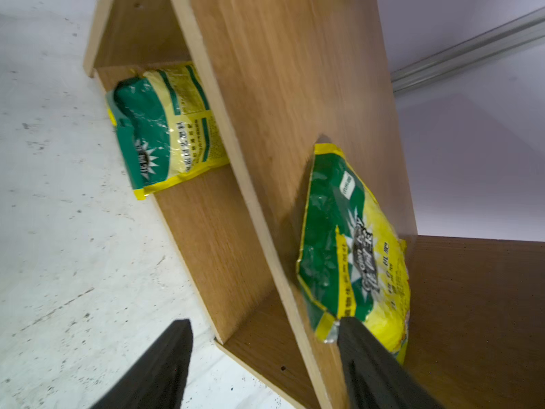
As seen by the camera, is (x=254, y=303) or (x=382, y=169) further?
(x=254, y=303)

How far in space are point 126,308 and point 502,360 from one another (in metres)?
0.317

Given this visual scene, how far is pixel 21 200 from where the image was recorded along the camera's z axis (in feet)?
0.575

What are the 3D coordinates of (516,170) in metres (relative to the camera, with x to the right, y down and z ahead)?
(0.387, -0.051, 0.377)

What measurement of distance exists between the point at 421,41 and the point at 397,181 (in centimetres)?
28.5

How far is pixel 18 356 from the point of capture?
171 mm

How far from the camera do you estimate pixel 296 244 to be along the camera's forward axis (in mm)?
145

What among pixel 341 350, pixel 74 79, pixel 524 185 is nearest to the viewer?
pixel 341 350

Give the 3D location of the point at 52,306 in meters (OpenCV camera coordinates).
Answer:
(-0.185, 0.080, 0.186)

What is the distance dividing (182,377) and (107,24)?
0.677 ft

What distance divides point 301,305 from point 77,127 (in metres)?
0.241

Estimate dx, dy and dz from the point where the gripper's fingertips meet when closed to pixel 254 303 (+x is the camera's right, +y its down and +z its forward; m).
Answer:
(-0.021, 0.077, 0.218)

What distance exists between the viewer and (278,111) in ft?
0.459

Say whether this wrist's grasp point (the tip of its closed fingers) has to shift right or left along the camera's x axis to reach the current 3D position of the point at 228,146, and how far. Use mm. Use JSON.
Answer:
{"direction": "left", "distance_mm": 21}

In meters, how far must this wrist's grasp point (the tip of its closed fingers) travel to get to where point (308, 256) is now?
0.043

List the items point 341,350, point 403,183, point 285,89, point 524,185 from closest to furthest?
point 341,350, point 285,89, point 403,183, point 524,185

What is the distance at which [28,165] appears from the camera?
179 mm

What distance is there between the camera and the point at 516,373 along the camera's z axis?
165 mm

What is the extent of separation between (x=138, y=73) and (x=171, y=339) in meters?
0.241

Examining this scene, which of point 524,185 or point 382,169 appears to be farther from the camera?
point 524,185

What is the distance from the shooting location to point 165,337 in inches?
3.11

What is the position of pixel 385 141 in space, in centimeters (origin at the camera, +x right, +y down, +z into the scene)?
(12.9, -6.8, 26.6)

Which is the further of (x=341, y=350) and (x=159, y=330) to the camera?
(x=159, y=330)

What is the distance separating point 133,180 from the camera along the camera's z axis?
0.201m

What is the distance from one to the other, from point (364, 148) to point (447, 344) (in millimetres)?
169

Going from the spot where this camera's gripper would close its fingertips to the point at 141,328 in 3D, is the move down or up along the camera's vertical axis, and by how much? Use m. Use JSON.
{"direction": "down", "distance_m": 0.070}

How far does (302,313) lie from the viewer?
0.146 meters
